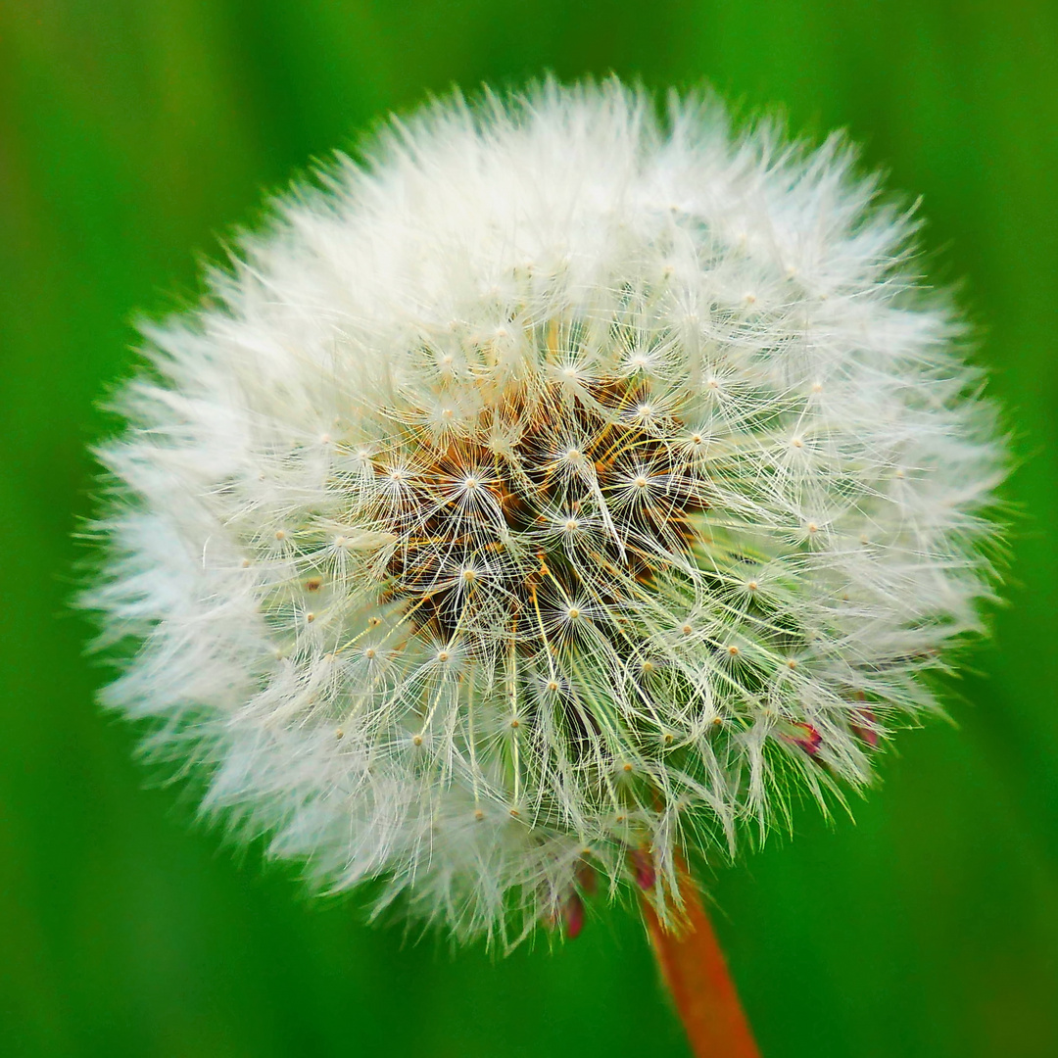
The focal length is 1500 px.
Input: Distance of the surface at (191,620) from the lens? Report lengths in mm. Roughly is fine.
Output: about 74 mm
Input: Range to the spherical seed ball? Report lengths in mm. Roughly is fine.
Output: about 69 mm
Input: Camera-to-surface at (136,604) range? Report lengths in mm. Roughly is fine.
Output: about 81 mm
